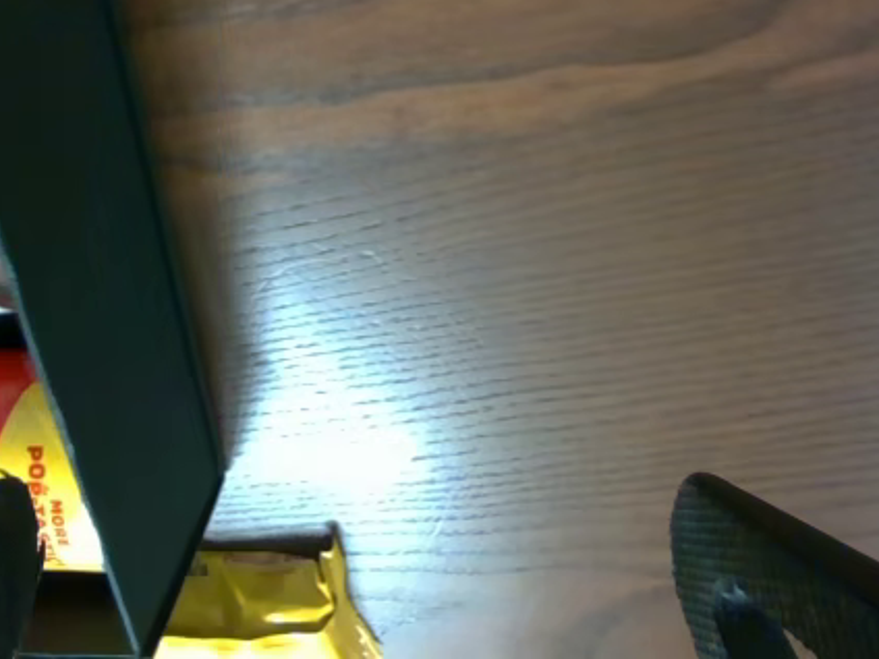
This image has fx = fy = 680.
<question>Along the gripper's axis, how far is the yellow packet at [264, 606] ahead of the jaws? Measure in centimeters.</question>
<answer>10.5</answer>
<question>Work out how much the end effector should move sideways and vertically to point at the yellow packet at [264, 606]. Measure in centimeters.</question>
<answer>left: 3.0, down: 14.2</answer>
